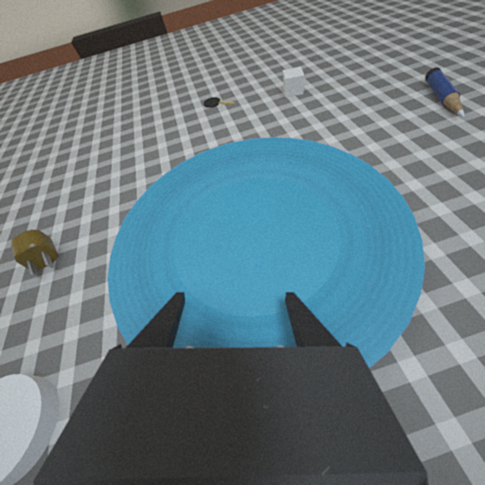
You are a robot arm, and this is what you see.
| the plate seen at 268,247 forward distance from tips along the gripper's axis | 4.9 centimetres |
| the marker forward distance from tips along the gripper's axis | 17.1 centimetres |
| the block forward distance from tips along the gripper's axis | 24.0 centimetres |
| the charger forward distance from tips along the gripper's axis | 6.5 centimetres |
| point 377,244 forward distance from tips along the gripper's axis | 2.9 centimetres |
